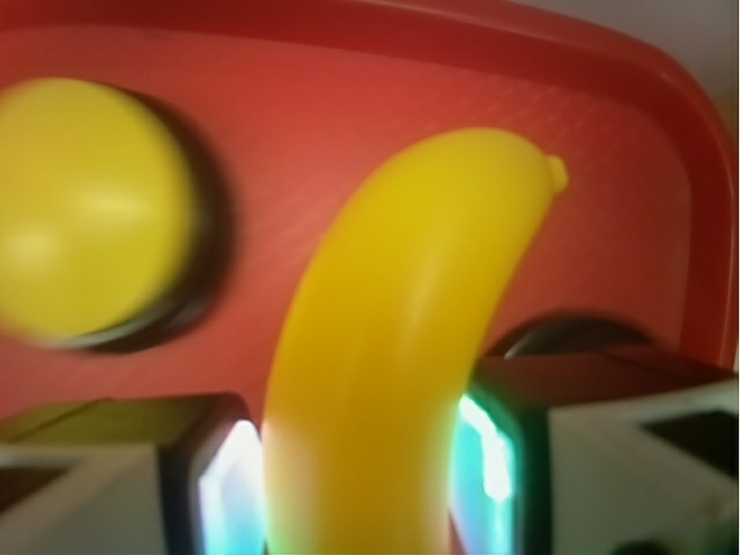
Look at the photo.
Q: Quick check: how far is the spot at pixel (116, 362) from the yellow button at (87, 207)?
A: 6.3 cm.
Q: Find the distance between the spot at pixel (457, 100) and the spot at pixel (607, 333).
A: 9.9 cm.
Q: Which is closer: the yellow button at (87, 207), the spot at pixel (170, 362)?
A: The yellow button at (87, 207).
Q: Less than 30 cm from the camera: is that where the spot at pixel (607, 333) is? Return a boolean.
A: True
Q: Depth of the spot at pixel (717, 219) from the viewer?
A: 13.7 cm.
